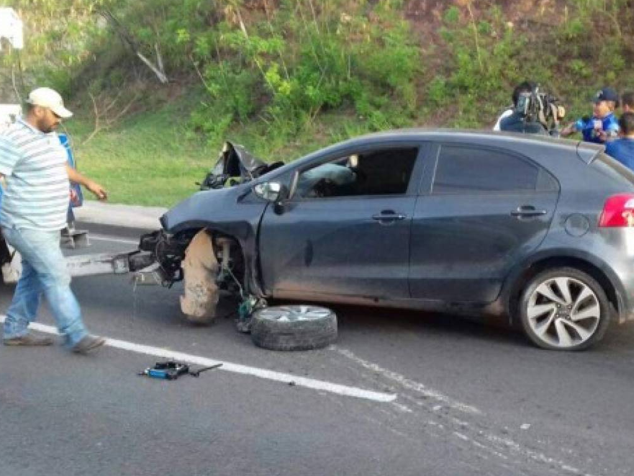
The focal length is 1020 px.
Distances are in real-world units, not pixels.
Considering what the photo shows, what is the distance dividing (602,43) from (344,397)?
11875 mm

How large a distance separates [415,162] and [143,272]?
90.2 inches

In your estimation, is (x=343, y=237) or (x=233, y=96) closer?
(x=343, y=237)

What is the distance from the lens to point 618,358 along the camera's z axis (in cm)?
700

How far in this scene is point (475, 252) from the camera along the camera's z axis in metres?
7.18

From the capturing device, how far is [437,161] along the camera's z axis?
24.3 feet

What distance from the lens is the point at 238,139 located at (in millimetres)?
19465

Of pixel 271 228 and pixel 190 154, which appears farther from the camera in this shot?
pixel 190 154

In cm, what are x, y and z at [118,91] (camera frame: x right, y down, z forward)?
(-484, -358, 2477)

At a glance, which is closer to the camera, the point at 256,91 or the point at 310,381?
the point at 310,381

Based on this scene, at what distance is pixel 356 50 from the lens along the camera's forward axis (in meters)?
18.8

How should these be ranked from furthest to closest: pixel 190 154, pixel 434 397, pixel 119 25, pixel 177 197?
pixel 119 25 → pixel 190 154 → pixel 177 197 → pixel 434 397

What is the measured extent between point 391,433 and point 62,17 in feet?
70.7

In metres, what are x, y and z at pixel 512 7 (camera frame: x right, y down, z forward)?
(3.48, -4.11, 18.12)

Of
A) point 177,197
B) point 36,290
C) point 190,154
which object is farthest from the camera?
point 190,154

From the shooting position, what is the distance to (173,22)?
22.5 m

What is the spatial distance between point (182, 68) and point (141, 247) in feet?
52.5

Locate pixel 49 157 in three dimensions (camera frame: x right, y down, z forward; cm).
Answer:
(-182, -54, 688)

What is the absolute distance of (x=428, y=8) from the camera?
19152 mm

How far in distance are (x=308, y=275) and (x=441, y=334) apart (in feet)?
3.60

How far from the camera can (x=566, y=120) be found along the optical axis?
15451 millimetres

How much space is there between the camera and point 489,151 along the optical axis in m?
7.32

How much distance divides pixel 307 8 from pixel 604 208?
564 inches
